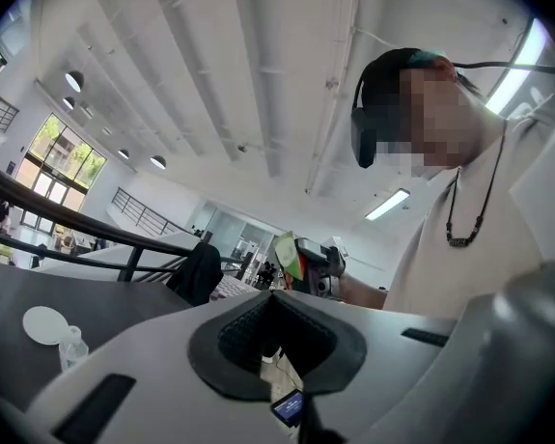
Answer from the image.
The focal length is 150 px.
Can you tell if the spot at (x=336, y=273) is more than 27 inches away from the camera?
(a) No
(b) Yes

a

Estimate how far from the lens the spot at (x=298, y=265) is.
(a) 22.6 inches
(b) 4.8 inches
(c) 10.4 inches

c

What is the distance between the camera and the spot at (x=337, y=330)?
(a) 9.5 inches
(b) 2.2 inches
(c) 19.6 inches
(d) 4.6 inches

b

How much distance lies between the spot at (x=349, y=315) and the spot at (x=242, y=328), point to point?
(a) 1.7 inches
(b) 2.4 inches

b

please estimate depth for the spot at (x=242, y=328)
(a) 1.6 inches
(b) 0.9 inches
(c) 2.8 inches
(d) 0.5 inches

c

